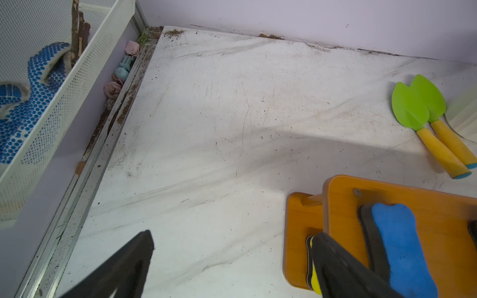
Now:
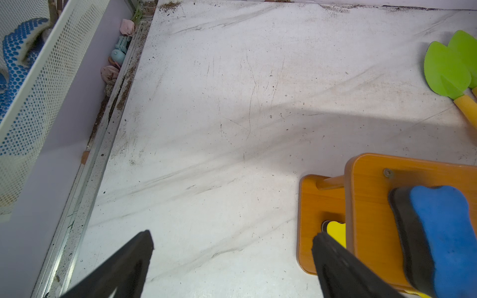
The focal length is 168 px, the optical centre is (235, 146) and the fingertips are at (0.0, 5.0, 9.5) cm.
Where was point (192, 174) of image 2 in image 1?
[186, 188]
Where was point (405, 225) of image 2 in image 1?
[369, 236]
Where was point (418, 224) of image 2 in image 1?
[378, 235]
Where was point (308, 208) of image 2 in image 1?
[294, 223]
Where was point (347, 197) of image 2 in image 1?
[324, 211]
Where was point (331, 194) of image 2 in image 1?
[314, 210]
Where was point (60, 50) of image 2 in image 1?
[81, 73]
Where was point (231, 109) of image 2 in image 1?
[226, 128]
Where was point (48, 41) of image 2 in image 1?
[75, 66]
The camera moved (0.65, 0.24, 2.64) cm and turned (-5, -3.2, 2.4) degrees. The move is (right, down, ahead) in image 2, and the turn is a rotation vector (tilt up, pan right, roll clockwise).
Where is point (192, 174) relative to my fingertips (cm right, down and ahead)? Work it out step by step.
In image 1: (186, 188)
Lens distortion: small
Corrected for the turn = (186, 188) rotated by (5, 3.2, -2.4) degrees = (198, 174)
Shift in x = 198 - 192 = 6 px, too small to triangulate
Depth by eye ≈ 30.0 cm
Right of the camera ≈ -7.7 cm
Down from the camera ≈ 4.6 cm
Offset = (right, down, depth) - fingertips = (-7.7, 4.6, 30.0) - (0.0, 5.0, 9.5) = (-7.7, -0.4, 20.5) cm
Between the fingers? no
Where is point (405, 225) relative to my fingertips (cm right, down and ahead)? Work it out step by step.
In image 1: (369, 236)
Lens distortion: small
Corrected for the turn = (369, 236) rotated by (5, 3.2, -2.4) degrees = (382, 216)
Shift in x = 382 - 405 = -23 px
Pixels from centre = 382 - 235 = 147 px
Depth = (focal length · move right - pixels from centre · move ahead) / shift = (168 · 0.65 - 147 · 2.64) / (-23) = (109.2 - 388.08) / (-23) = -278.88 / (-23) = 12.1 cm
Right of the camera ≈ 12.4 cm
Down from the camera ≈ 5.3 cm
Offset = (right, down, depth) - fingertips = (12.4, 5.3, 12.1) - (0.0, 5.0, 9.5) = (12.4, 0.3, 2.6) cm
Between the fingers? no
